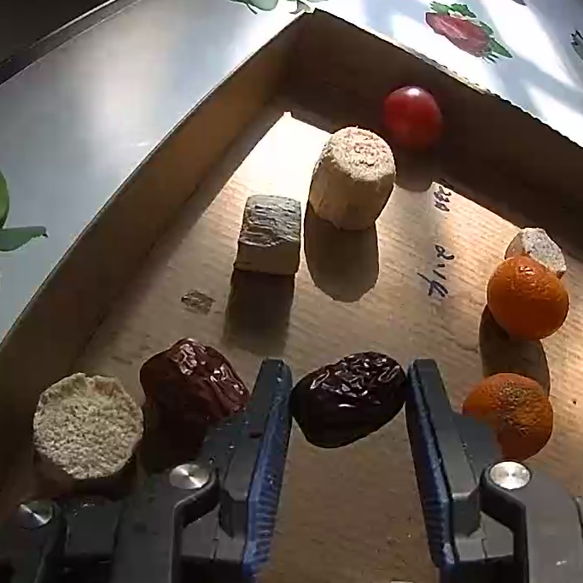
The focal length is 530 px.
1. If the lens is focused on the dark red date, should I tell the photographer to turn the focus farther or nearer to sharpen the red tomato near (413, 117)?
farther
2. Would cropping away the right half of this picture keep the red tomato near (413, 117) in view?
no
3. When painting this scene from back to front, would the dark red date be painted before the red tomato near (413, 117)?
no
